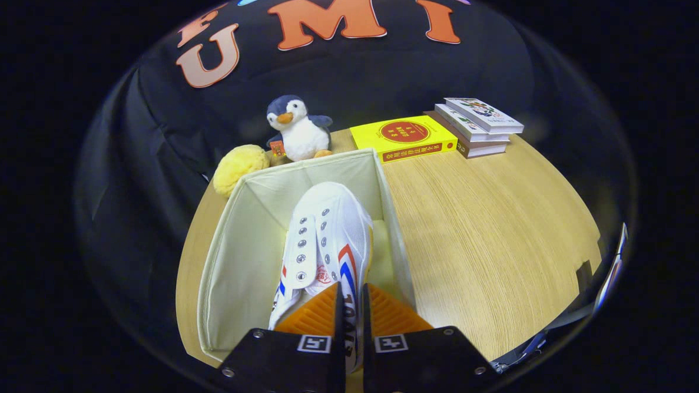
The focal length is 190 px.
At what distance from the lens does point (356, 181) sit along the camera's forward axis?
264 mm

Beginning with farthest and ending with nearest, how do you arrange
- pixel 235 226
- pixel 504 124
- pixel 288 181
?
pixel 504 124 > pixel 288 181 > pixel 235 226

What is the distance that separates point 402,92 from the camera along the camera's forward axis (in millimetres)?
597

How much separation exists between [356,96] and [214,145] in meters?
0.627

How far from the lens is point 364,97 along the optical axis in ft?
2.004

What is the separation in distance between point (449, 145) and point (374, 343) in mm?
518

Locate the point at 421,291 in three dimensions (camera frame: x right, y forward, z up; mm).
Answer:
(102, 230, -154)

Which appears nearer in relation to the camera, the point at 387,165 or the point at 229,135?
the point at 387,165

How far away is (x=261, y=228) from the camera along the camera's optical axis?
264mm

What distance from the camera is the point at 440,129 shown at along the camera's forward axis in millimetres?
480

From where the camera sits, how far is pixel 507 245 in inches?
9.67

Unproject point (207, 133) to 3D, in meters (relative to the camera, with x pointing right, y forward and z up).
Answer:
(-0.596, 0.611, 0.316)

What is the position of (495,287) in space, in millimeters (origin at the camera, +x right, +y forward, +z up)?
(223, 199, -154)

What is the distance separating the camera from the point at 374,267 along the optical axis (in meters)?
0.269

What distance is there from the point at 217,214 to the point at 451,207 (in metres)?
0.588

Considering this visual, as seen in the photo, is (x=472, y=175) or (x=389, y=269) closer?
(x=389, y=269)

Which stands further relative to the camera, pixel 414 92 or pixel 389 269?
pixel 414 92

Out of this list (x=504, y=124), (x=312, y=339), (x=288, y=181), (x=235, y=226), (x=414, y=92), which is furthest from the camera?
(x=414, y=92)

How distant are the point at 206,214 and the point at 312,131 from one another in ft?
1.411

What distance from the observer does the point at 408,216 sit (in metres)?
0.341

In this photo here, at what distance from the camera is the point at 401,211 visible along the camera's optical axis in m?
0.352

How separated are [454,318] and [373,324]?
201mm

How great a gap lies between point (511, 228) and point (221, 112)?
0.966 metres
